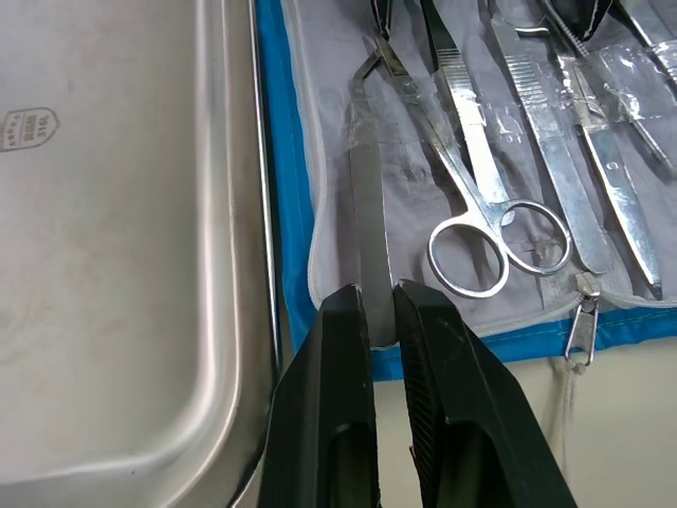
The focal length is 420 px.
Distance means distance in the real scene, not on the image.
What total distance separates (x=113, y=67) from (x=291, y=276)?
0.399 feet

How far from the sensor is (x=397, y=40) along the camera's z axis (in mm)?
164

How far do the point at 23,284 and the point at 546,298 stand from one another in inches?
6.32

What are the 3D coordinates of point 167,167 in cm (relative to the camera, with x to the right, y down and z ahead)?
(-5.9, -3.0, 14.3)

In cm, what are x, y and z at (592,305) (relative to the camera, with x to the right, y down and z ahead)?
(7.4, 1.5, 12.0)

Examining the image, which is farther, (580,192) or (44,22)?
(44,22)

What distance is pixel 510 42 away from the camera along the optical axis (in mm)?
159

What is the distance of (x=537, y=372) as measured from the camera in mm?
124

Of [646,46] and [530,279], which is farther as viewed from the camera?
[646,46]

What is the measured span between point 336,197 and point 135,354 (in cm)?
7.4

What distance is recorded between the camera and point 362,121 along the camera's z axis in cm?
14.2

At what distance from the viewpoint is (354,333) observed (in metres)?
0.074

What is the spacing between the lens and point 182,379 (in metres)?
0.114

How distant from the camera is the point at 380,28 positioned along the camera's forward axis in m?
0.162

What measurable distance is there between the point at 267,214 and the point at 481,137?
3.00 inches

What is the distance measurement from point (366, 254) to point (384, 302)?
0.043ft

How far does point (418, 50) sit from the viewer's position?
0.526 ft

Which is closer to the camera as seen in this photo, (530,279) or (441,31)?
(530,279)

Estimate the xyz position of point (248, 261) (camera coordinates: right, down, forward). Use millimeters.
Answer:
(-26, 2, 122)

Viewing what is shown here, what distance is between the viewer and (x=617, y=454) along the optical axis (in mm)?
120

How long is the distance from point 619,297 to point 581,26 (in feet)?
0.341
